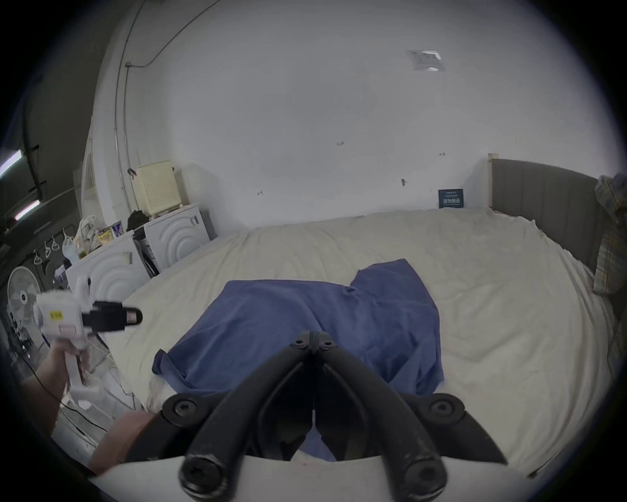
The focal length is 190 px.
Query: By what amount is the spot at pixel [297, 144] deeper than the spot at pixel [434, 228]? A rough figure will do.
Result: 384 mm
